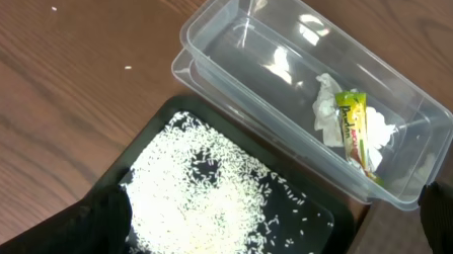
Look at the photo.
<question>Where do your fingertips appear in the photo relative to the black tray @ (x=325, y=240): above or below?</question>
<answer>above</answer>
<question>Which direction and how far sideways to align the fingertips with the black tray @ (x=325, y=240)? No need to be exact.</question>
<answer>3 inches to the right</answer>
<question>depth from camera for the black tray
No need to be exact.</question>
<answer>16 inches</answer>
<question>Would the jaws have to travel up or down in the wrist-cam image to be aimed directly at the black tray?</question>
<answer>down</answer>
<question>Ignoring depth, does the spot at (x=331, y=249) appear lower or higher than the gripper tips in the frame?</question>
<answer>lower</answer>
